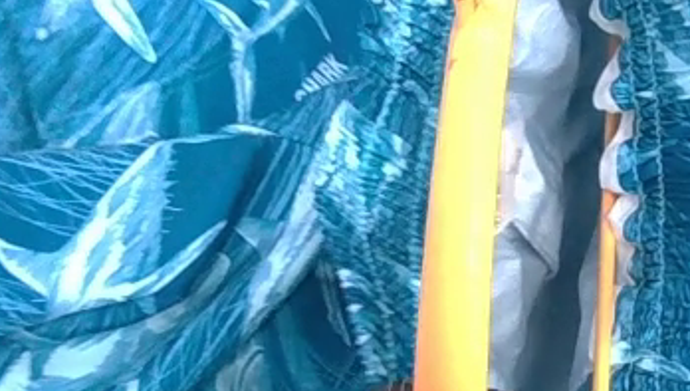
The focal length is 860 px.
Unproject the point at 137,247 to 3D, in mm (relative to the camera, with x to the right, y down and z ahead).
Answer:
(-62, 17, 274)

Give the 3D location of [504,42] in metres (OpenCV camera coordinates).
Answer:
(0.029, -0.027, 0.158)

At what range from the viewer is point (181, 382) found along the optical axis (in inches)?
11.24

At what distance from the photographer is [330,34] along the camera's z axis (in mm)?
341

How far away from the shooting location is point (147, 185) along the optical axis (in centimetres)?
27.8

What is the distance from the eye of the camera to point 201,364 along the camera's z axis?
28.6cm

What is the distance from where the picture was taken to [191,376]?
0.29 meters

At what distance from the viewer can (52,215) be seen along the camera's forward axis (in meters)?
0.27

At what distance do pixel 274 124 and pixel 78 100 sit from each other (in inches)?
2.66

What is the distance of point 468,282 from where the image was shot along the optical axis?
5.24 inches

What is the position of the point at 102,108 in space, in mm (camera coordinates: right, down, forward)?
(-83, -29, 322)

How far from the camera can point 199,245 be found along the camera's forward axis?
28.2 cm

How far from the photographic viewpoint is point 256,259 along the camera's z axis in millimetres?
291
